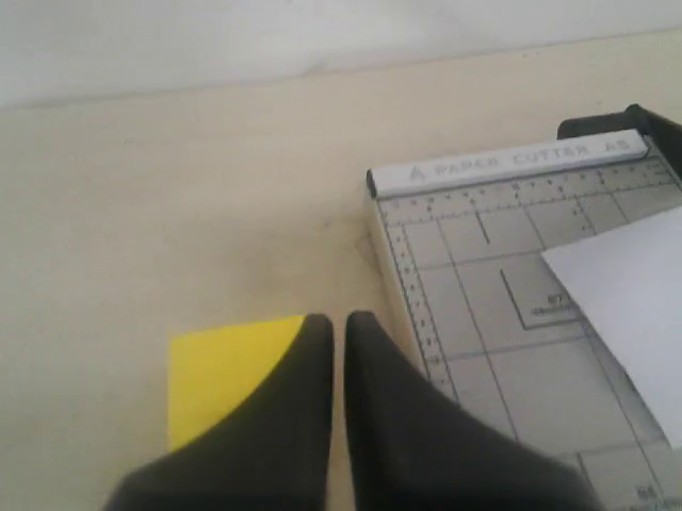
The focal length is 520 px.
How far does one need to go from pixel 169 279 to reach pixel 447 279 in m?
0.160

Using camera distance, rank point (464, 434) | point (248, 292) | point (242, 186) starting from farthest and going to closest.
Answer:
1. point (242, 186)
2. point (248, 292)
3. point (464, 434)

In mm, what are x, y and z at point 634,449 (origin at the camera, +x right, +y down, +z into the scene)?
(127, 94, 228)

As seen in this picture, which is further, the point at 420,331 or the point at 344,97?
the point at 344,97

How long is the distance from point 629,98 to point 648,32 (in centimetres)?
8.9

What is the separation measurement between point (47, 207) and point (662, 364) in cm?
36.1

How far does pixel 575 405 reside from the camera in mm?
238

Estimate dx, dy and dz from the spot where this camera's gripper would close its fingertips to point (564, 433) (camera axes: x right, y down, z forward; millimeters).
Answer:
(96, 56, 111)

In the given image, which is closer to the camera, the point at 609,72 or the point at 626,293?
the point at 626,293

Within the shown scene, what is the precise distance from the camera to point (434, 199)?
0.984 ft

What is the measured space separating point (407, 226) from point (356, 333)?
0.191m

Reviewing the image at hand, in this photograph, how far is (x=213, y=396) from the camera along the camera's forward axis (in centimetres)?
20.8

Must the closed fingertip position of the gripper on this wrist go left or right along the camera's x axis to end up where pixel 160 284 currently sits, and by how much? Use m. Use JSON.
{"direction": "left", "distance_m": 0.106}

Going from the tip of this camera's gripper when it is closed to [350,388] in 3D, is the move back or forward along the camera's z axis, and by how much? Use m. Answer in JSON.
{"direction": "back", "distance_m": 0.019}

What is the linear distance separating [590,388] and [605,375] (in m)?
0.010

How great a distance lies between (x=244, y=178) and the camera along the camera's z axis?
0.354 metres

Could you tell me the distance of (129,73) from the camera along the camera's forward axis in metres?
0.405

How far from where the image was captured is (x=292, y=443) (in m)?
0.064

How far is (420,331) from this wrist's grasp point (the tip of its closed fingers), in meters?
0.142

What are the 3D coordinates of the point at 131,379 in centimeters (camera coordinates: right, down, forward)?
(-10.8, 7.7, 27.6)

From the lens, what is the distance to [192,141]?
0.374 metres

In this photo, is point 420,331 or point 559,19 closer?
point 420,331

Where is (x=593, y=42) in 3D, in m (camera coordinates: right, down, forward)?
(0.209, -0.156, 0.435)

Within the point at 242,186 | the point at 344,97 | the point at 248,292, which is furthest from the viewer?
the point at 344,97

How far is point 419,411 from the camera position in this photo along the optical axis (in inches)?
2.95

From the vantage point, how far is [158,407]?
26.9 centimetres

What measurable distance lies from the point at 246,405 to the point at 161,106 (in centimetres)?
35.8
